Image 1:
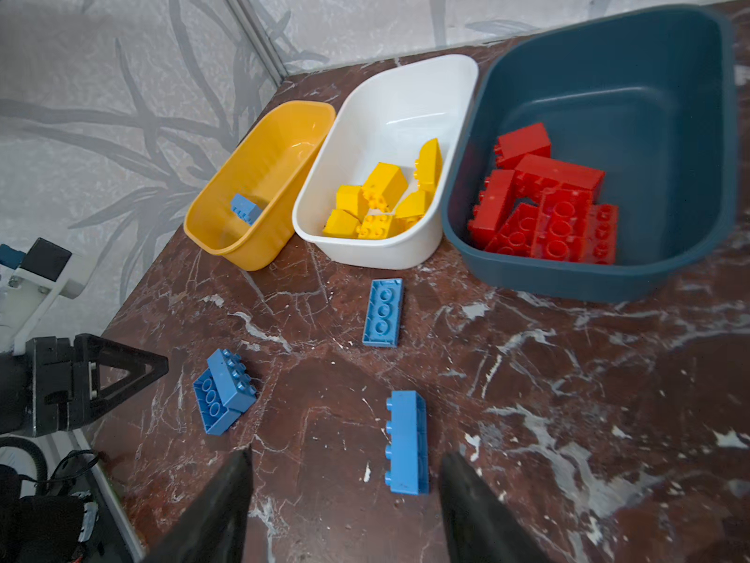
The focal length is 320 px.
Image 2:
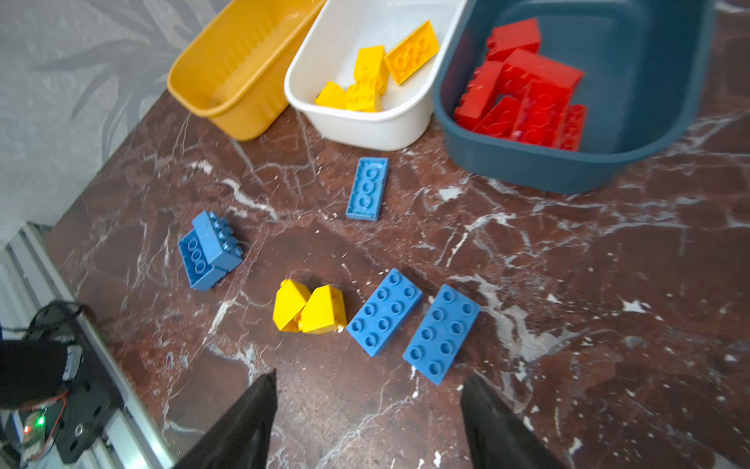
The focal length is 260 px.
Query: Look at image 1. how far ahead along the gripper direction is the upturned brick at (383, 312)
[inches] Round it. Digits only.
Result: 8
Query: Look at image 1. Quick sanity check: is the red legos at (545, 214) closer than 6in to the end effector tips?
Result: No.
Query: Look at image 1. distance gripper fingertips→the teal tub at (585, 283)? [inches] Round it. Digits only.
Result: 8
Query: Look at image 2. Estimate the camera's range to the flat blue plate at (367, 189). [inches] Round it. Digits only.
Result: 11
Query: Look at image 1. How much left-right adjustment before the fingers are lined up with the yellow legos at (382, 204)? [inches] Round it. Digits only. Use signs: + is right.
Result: 2
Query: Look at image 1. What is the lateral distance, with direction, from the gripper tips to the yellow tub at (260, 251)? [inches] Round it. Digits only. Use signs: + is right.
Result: -4
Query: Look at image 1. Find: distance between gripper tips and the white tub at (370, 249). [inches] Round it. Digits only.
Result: 9
